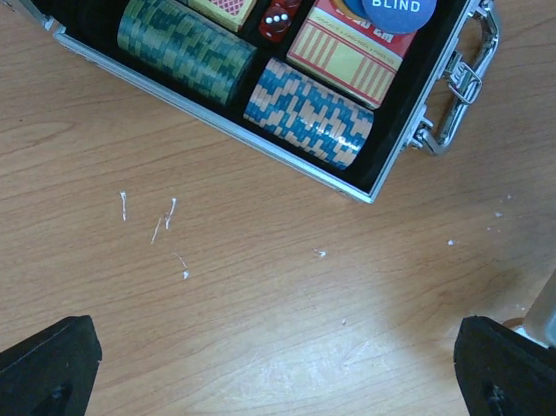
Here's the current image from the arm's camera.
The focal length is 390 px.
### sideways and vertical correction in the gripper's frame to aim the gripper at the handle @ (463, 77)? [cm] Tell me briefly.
You'd move 12.2 centimetres to the right and 3.8 centimetres up.

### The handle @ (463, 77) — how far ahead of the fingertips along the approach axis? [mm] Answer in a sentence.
The remaining forward travel before the fingers are even with the handle @ (463, 77) is 193 millimetres.

